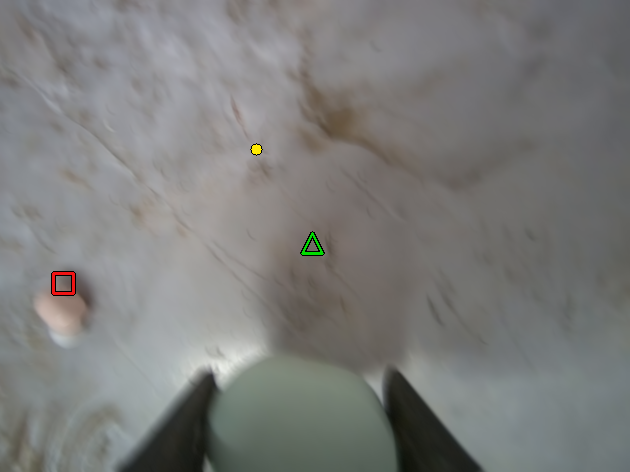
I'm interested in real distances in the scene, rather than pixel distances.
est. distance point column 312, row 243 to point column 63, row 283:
13.0 cm
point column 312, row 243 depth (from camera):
11.2 cm
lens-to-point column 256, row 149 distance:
11.0 cm
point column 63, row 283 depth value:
12.8 cm
